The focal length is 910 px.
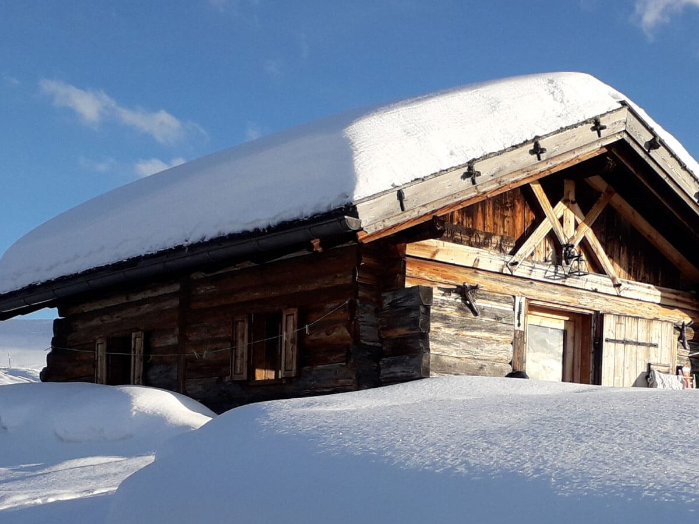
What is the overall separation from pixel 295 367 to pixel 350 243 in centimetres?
162

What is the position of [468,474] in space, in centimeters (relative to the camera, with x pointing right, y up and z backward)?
(46, -82, -350)

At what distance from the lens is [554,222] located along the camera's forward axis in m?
11.0

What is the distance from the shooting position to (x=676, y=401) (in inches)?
181

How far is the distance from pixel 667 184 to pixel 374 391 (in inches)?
221

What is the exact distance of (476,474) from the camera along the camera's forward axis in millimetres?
3475

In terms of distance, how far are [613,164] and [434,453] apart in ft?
26.0

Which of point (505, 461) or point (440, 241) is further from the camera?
point (440, 241)

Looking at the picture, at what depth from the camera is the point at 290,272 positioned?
34.2 feet

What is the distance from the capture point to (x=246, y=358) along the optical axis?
35.8 ft

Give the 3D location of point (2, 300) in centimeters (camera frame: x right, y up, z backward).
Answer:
(-493, -54, -1312)

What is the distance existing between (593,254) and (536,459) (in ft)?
27.2

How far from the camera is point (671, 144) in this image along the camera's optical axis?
11.1 meters

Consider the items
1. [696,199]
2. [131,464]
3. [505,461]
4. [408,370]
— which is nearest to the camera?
[505,461]

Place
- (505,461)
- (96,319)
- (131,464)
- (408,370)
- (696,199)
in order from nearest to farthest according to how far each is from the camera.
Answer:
(505,461) → (131,464) → (408,370) → (696,199) → (96,319)

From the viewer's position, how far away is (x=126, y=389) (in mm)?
9947

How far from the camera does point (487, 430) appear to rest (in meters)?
4.24

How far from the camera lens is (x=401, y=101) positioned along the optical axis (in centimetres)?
1160

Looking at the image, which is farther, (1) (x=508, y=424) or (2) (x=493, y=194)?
(2) (x=493, y=194)

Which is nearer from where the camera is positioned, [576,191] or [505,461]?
[505,461]

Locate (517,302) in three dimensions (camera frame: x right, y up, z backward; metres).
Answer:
(1.93, -0.46, -10.39)

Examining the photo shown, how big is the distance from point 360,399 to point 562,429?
8.20ft

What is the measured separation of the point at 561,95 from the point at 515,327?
107 inches
